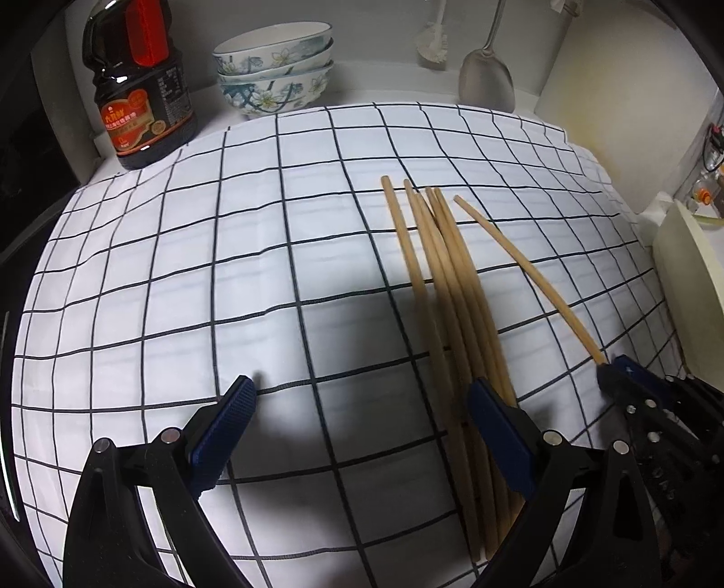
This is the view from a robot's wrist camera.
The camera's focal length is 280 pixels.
### Depth reading at the white checked cloth seen at [226, 281]?
About 13.9cm from the camera.

### Please tell me the depth of point [489, 346] as seen from the camera.
Roughly 13.2cm.

### Determine the distance from the white checked cloth seen at [226, 281] to point [313, 110].
18.4cm or so.

### Is the separation between point [409, 381] and the camera under 5.7cm? Write 1 for yes and 0 for no.
0

### In this picture, how far from the camera is point [465, 324]?
13.7cm or so.

### Which is further off, point [313, 110] or point [254, 176]?
I'd go with point [313, 110].

